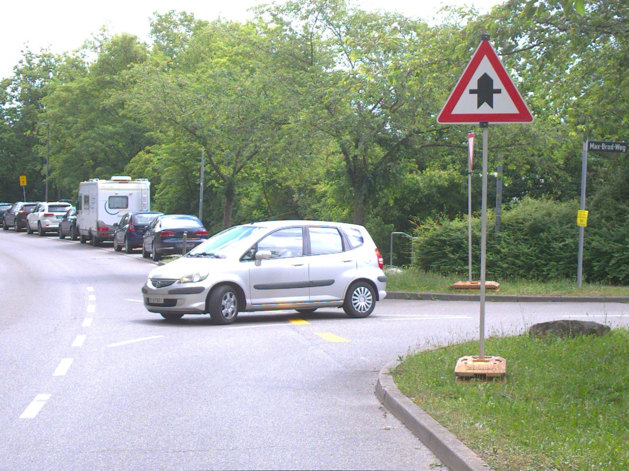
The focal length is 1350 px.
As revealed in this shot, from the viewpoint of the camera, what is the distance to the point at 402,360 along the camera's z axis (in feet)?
47.6

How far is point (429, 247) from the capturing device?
31.6m

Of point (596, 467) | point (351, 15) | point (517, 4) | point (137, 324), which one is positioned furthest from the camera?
point (351, 15)

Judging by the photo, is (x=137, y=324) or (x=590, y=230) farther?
(x=590, y=230)

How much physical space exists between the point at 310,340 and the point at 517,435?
27.8ft

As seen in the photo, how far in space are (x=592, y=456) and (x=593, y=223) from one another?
17.5 m

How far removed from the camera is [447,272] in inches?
1225

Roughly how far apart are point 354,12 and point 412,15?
1413mm

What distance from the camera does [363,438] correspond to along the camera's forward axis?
9375 millimetres

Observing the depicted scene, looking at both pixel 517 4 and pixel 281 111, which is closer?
pixel 517 4

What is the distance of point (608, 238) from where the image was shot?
28.5 metres

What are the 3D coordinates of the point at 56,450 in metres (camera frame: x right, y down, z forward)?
(-1.72, 1.43, 8.96)

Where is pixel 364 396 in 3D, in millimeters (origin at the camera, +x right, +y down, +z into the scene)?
(431, 1377, 11573)

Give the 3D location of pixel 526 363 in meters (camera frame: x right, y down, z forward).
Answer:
(2.00, 1.20, 12.74)

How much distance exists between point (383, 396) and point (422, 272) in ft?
66.4

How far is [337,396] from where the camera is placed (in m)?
11.5

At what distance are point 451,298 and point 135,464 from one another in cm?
1691

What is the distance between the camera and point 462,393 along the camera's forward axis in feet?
34.9

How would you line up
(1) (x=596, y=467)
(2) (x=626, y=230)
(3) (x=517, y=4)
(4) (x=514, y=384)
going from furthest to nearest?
1. (2) (x=626, y=230)
2. (3) (x=517, y=4)
3. (4) (x=514, y=384)
4. (1) (x=596, y=467)

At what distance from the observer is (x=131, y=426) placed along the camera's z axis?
1001 centimetres

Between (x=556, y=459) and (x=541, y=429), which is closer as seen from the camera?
(x=556, y=459)

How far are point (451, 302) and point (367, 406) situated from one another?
1404cm

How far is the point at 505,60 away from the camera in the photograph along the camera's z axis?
11648mm
